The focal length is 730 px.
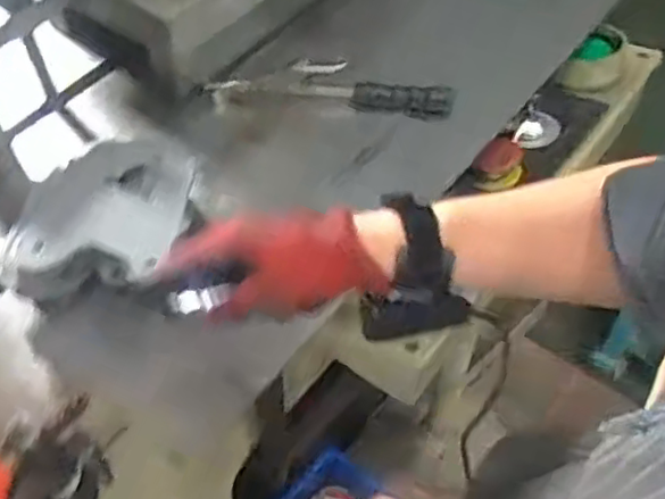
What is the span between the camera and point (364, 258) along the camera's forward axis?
0.450 meters

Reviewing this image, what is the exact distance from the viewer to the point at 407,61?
1.002 metres

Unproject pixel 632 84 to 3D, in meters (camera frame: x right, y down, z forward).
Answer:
(0.362, -0.202, 0.917)

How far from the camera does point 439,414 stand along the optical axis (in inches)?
54.88

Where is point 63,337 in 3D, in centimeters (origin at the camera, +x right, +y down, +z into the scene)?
(-23.4, 7.5, 61.3)

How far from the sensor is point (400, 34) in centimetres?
97.2

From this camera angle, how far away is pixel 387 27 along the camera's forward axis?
0.965 m

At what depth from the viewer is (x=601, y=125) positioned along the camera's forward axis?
0.899 metres

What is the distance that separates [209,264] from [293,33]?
1.859 ft

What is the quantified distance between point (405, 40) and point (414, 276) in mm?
605

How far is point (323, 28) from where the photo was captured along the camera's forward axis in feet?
3.123

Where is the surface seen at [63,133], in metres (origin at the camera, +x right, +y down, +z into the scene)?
(-0.301, -0.129, 0.784)

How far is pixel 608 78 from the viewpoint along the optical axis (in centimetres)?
91.6

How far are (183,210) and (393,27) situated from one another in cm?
50.0

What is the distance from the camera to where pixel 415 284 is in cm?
46.1
